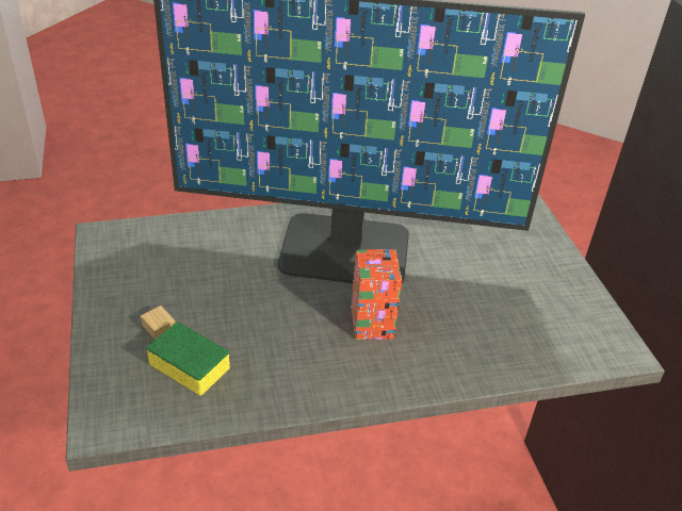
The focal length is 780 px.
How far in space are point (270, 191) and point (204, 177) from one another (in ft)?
0.378

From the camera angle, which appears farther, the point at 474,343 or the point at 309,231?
the point at 309,231

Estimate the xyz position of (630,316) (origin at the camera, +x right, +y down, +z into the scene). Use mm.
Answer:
(604, 128, 1659)

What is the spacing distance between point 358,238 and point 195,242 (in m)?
0.292

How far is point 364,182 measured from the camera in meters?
1.292

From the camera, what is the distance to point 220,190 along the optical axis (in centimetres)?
133.9

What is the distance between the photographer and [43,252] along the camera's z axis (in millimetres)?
2780

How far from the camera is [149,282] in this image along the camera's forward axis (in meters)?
1.309

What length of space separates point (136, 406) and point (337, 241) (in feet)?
1.536

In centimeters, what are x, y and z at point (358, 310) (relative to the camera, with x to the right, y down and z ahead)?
(2.7, 8.3, 119.1)

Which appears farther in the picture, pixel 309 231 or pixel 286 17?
pixel 309 231

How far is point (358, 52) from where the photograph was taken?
114.5 centimetres

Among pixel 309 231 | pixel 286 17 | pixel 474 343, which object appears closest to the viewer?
pixel 286 17

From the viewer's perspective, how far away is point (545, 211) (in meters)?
1.516

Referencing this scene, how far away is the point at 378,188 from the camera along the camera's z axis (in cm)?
129.7

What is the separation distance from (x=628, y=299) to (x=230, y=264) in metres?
0.852

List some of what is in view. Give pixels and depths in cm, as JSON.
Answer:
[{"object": "sponge", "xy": [189, 358], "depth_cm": 113.4}, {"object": "block", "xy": [157, 322], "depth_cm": 121.0}, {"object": "monitor", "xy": [364, 113], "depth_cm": 120.9}, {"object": "box", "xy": [375, 294], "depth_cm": 117.2}]

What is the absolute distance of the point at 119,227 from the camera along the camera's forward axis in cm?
141.7
